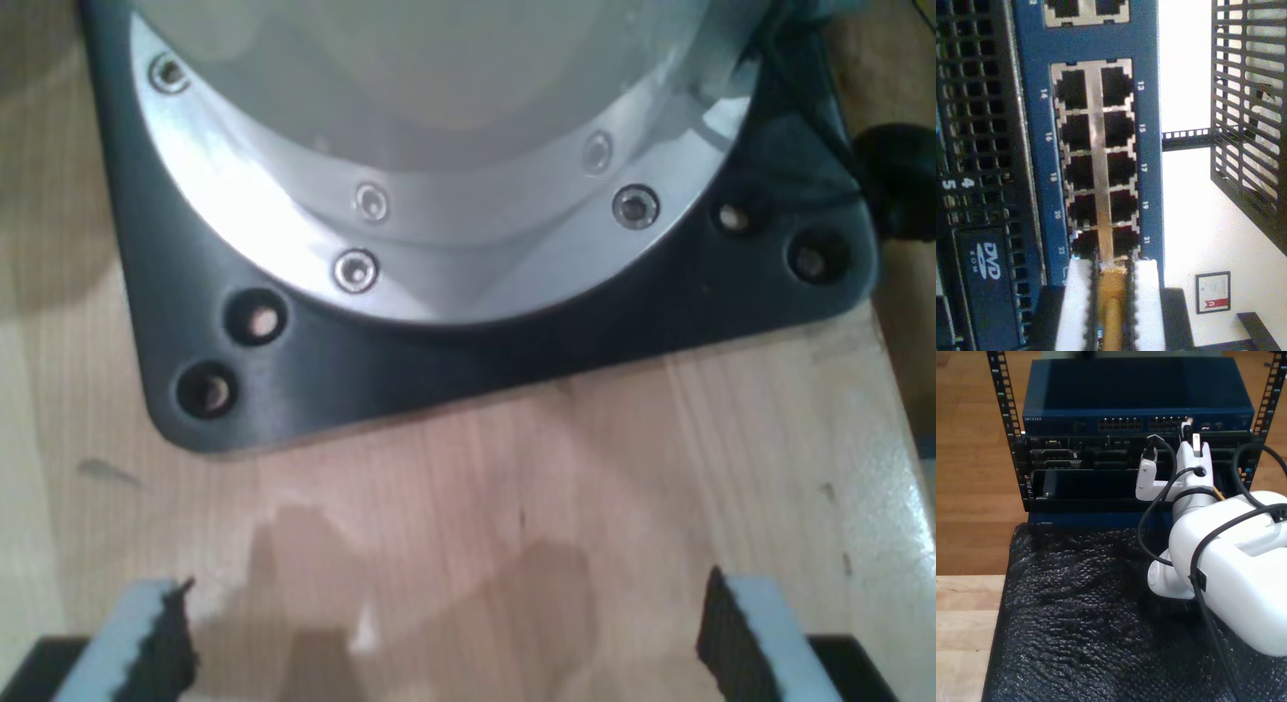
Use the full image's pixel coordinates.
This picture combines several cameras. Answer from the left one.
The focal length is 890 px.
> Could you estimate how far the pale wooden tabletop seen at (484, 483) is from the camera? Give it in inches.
7.0
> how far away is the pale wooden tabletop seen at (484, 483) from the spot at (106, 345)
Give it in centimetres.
8.3
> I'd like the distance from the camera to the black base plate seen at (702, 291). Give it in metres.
0.177
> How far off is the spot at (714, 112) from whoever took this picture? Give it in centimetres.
16.8
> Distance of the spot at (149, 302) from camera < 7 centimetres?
No
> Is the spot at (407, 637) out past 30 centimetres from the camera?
No
